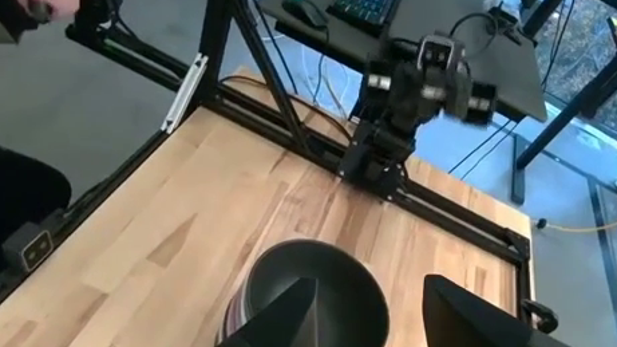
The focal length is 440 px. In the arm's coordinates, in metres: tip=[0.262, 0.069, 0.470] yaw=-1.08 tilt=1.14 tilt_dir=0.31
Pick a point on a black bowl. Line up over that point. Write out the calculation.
Black bowl: pixel (351, 300)
Where the gripper would land: below the image
Error right in the image ≈ 0.121 m
Error up in the image ≈ 0.196 m
Image right, in the arm's axes = (cos(yaw), sin(yaw)) = (cos(-1.08), sin(-1.08)) = (0.471, -0.882)
Image up, in the arm's axes = (-sin(yaw), cos(yaw)) = (0.882, 0.471)
Move = error right × image right + error up × image up = 0.121 × (0.471, -0.882) + 0.196 × (0.882, 0.471) = (0.230, -0.014) m
Target = tip + move = (0.262, 0.069) + (0.230, -0.014) = (0.492, 0.055) m
Distance to move = √(0.230² + (-0.014)²) = 0.230 m
Lined up before the move (within 0.02 m)? 0.230 ≥ 0.02, so no
